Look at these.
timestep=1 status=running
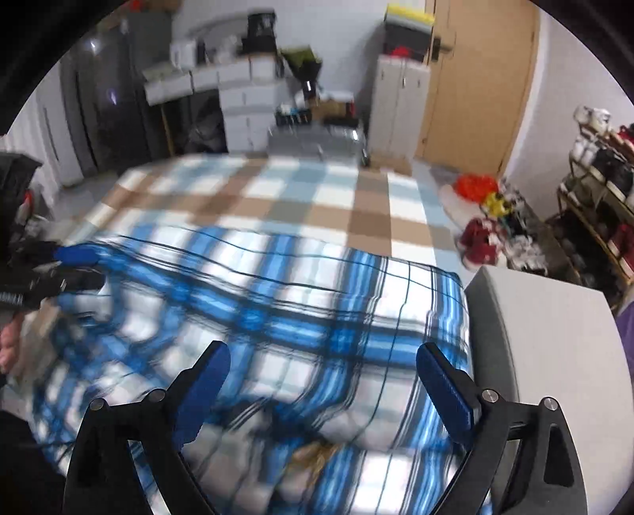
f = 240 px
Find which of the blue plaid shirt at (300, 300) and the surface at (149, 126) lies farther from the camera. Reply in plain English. The surface at (149, 126) is deeper.
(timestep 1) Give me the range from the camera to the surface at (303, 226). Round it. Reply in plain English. Close to 29 cm.
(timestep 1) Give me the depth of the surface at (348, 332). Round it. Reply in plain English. Approximately 20 cm.
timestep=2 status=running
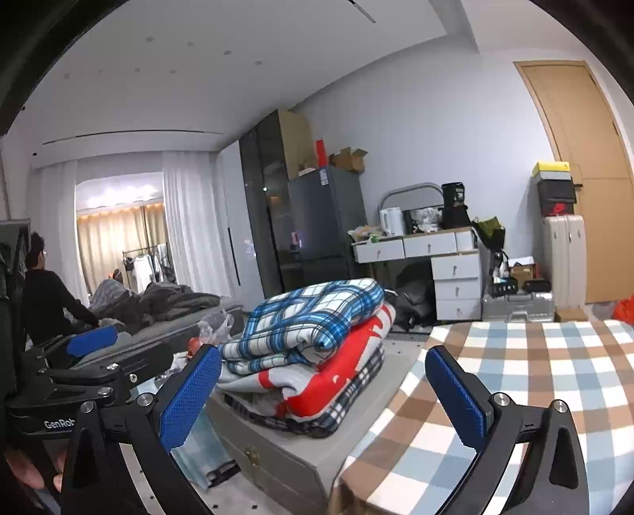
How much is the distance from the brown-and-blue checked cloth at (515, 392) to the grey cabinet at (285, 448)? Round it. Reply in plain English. About 40 cm, straight-line.
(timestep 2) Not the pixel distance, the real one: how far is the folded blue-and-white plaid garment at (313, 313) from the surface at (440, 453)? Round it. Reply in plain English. 27 cm
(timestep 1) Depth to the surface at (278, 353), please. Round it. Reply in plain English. Roughly 19 cm from the viewpoint.
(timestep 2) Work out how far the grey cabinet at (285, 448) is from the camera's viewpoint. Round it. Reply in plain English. 27 cm.
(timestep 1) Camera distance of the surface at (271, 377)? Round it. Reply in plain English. Estimated at 18 cm.
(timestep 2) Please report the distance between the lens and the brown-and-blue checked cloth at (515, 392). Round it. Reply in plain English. Depth: 30 cm.
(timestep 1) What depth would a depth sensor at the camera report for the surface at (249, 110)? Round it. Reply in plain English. The depth is 103 cm.
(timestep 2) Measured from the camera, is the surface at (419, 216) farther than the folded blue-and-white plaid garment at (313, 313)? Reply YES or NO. YES
